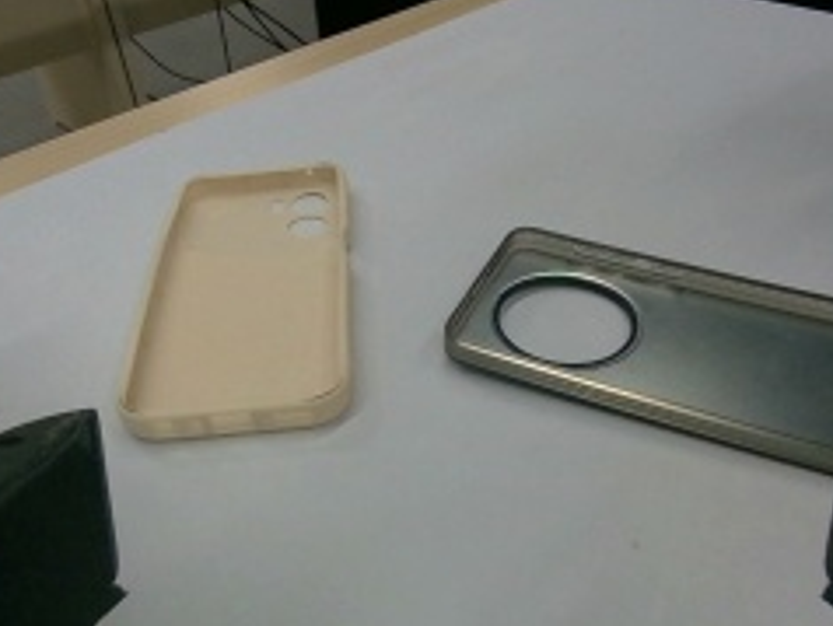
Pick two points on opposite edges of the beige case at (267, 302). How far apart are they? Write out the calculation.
Actual size ~ 8.4 cm
Edge pixels: (145, 302), (348, 302)
Apparent size = 348 - 145 = 203 px
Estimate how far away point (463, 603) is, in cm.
20.3
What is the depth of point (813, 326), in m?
0.281
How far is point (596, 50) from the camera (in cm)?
49.2
